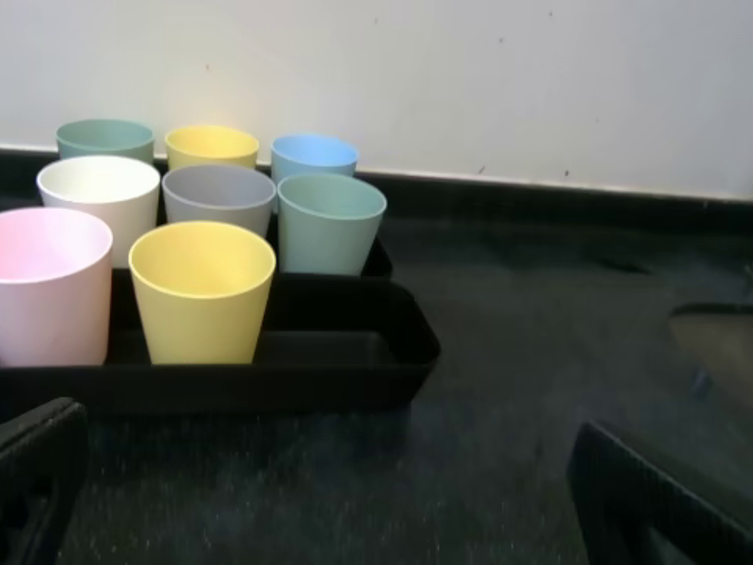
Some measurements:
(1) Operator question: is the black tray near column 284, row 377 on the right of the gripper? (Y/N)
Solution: N.
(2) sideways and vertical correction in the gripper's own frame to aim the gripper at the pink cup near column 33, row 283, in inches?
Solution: 5.0 inches to the left, 1.0 inches down.
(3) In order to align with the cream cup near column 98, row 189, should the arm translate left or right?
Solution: Left.
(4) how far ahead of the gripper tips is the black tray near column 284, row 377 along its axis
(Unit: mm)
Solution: About 150 millimeters.
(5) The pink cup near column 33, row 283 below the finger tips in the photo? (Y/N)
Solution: N.
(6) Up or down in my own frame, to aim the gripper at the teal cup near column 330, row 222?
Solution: Down.
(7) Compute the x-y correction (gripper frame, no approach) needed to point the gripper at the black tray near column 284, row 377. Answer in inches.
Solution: 0.8 inches to the left, 3.6 inches down.
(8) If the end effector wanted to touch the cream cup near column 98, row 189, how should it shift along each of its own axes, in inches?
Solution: 6.3 inches to the left, 1.0 inches down, 10.5 inches forward.
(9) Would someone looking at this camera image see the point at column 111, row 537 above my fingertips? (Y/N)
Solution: N.
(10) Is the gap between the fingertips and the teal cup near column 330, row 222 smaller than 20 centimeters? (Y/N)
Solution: N.
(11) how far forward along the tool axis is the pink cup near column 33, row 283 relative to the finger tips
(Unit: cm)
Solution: About 12.3 centimeters.
